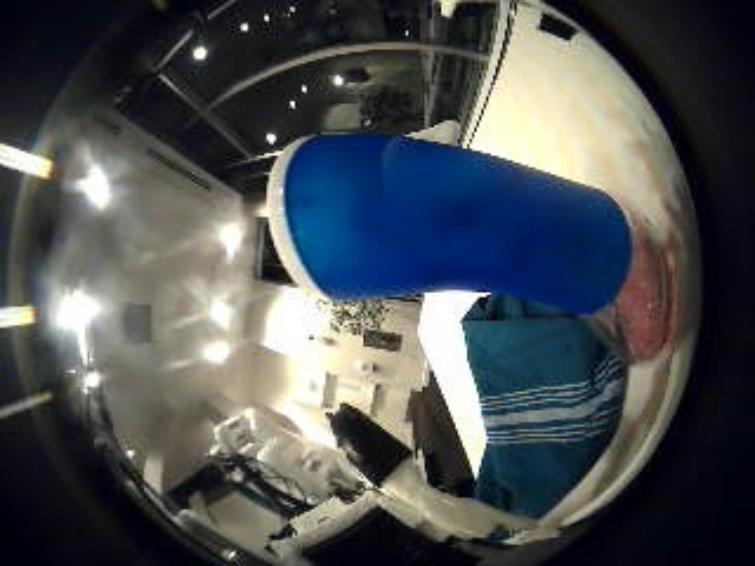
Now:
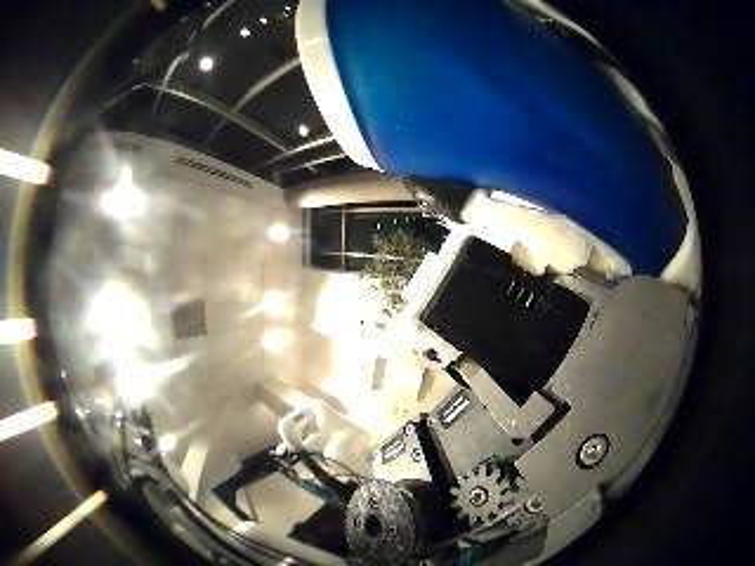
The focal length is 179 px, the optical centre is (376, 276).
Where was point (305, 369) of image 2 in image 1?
[252, 386]
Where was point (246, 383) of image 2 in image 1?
[193, 397]
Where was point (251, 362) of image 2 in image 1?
[198, 373]
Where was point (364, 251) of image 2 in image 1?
hidden
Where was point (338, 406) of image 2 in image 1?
[288, 425]
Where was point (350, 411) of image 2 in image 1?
[300, 431]
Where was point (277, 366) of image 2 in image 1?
[224, 381]
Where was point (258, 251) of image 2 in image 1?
[209, 256]
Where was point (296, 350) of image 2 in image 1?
[243, 365]
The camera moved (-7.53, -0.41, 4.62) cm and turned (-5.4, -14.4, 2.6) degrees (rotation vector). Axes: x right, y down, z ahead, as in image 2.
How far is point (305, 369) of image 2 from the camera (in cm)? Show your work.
Same point in image 1: (252, 386)
Lens distortion: too large to triangulate
Estimated depth ≈ 405.4 cm
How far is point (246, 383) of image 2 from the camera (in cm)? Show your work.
Same point in image 1: (193, 397)
Lens distortion: too large to triangulate
Estimated depth ≈ 286.6 cm
